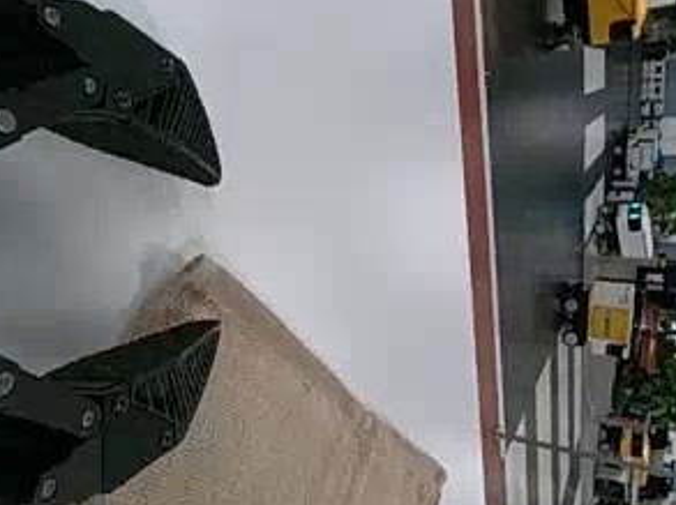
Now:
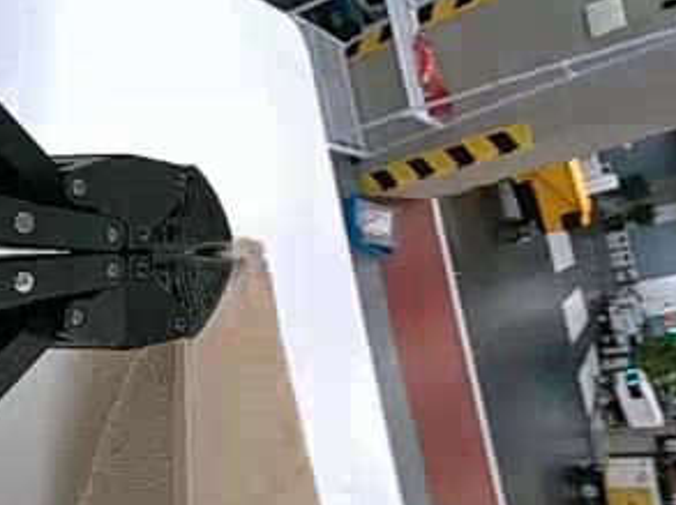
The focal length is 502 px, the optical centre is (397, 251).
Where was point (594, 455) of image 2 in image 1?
[582, 276]
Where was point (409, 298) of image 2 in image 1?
hidden
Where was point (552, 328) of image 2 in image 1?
[570, 151]
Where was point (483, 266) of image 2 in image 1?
[515, 70]
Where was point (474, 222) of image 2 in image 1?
[513, 13]
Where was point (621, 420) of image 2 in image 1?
[614, 249]
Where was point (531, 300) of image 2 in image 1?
[557, 118]
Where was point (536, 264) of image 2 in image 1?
[569, 79]
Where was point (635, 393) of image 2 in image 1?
[634, 226]
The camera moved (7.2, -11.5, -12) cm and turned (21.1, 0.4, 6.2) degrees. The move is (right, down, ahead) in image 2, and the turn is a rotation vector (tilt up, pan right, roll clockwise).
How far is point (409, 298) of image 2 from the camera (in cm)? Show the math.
In image 1: hidden, so can't triangulate
Depth by eye ≈ 259.8 cm
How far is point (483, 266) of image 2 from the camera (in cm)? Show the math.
In image 1: (515, 70)
Lens distortion: small
Corrected for the turn = (515, 70) rotated by (-21.1, -0.4, -6.2) degrees = (495, 251)
Shift in y = 251 − 266 = -15 px
Pixels from centre = 251 − 251 = 0 px
Depth = (focal length × move down − pixels from centre × move ahead) / shift = (502 × (-11.5) − 0 × (-12)) / (-15) = (-5773 − 0) / (-15) = -5773 / (-15) = 384.9 cm
